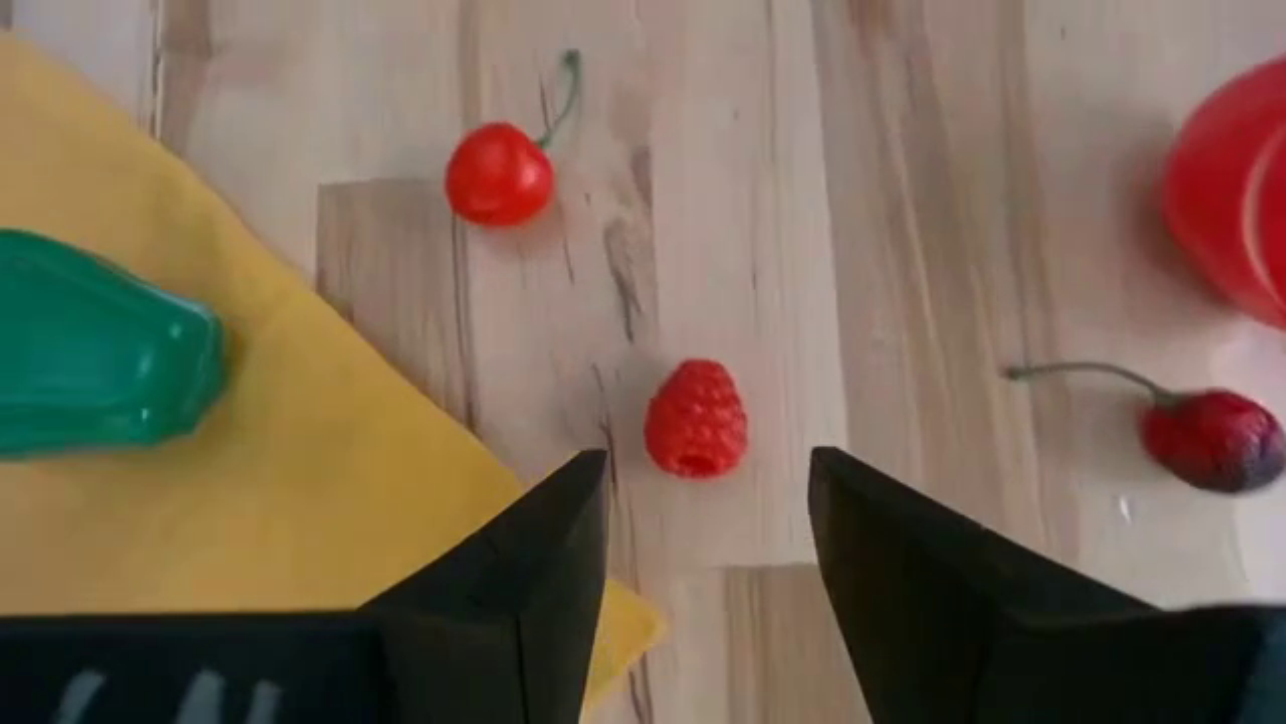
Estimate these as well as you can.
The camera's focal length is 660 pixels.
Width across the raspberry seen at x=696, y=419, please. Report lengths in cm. Roughly 2.2 cm.
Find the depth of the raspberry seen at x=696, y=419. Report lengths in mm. I'd say 139 mm.
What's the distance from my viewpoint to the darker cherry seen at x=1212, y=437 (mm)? That's 138 mm.
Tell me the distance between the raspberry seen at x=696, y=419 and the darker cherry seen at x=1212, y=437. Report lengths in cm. It comes to 11.0 cm.
